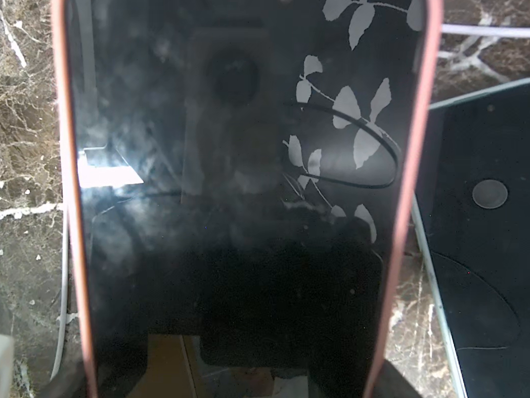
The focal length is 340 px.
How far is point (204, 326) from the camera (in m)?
0.09
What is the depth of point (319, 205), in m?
0.08
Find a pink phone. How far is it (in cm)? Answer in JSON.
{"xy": [199, 344], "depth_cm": 8.8}
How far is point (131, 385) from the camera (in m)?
0.09
